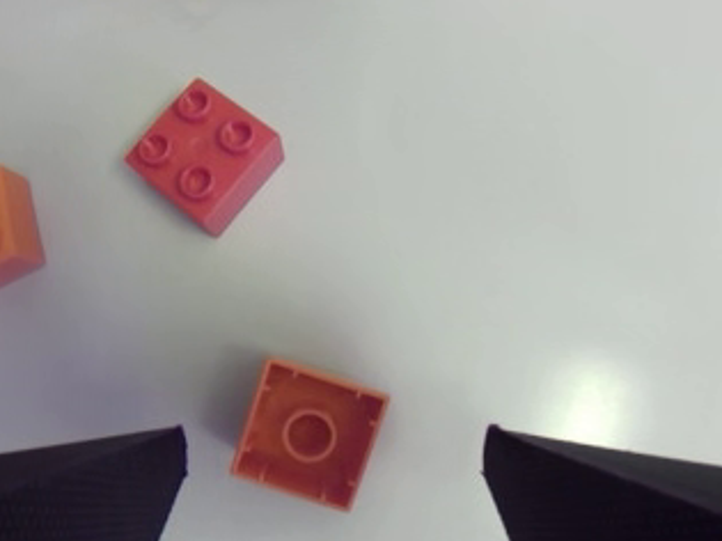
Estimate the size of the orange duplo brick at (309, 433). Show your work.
True size ≈ 3.0 cm
Edge pixels: (250, 414), (368, 453)
Apparent size = √((368 − 250)² + (453 − 414)²) = 124 px
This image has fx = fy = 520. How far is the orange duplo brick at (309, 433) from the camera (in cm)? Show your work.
Depth = focal length × true size ÷ apparent size = 520 × 3.0 ÷ 124 = 12.6 cm
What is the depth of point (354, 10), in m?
0.155
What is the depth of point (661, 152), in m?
0.155
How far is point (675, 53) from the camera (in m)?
0.159
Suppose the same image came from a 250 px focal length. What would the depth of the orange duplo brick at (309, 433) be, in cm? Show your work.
Depth = focal length × true size ÷ apparent size = 250 × 3.0 ÷ 124 = 6.0 cm
